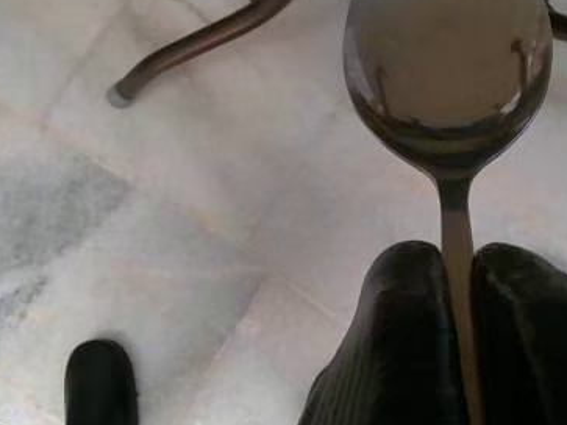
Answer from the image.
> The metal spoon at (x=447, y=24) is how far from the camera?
116 millimeters.
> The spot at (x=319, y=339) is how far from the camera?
643 millimeters.
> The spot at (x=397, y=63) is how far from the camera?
119 millimeters.
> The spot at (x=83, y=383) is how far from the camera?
641 millimeters.
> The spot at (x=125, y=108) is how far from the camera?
723 millimeters.
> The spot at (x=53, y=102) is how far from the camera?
739 millimeters.
